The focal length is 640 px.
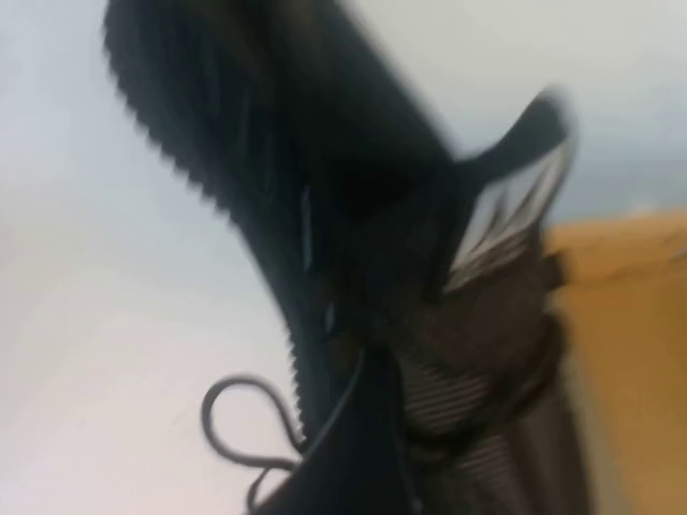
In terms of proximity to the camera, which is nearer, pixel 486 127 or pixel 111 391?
pixel 111 391

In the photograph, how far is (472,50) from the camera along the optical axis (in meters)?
0.589

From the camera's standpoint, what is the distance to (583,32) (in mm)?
620

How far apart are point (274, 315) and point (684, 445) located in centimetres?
31.4

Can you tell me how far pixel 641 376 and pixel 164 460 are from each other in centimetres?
35.1

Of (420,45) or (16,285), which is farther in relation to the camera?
(420,45)

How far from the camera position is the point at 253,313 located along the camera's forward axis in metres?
0.464

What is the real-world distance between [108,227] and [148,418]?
0.465ft

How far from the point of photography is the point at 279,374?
0.451 meters

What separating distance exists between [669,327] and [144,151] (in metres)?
0.430

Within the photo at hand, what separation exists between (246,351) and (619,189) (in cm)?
34.6

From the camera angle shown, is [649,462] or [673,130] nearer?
[649,462]

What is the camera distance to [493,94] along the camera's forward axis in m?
0.574

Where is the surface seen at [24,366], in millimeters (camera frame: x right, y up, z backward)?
(-203, -67, -428)

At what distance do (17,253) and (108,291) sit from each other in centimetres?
6.8

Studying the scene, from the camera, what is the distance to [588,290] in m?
0.507

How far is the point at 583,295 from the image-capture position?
0.508m

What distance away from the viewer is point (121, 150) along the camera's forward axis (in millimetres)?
495

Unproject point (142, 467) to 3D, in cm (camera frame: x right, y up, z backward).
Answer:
(-12.3, -13.0, -41.6)

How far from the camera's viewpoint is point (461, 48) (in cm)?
58.8

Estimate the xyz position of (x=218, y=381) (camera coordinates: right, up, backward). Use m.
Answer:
(-0.079, -0.080, -0.443)
